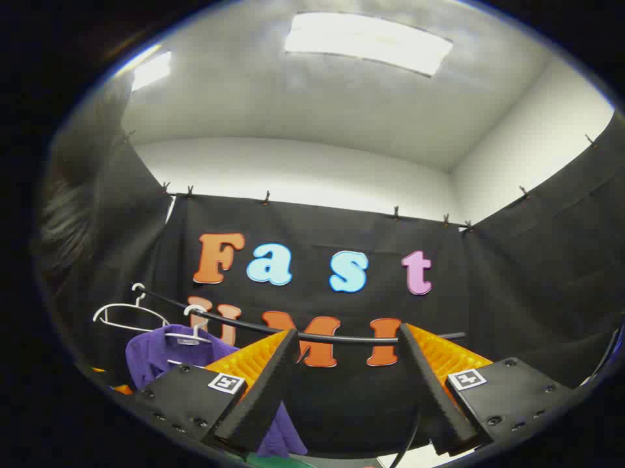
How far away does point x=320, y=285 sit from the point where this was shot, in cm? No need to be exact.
103 centimetres
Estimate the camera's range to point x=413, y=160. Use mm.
2461 millimetres
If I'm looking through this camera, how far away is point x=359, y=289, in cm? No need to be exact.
102 centimetres
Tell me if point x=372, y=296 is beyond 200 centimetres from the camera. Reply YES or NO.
NO
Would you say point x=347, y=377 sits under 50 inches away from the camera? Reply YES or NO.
YES
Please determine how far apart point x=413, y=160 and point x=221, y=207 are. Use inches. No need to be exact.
98 inches
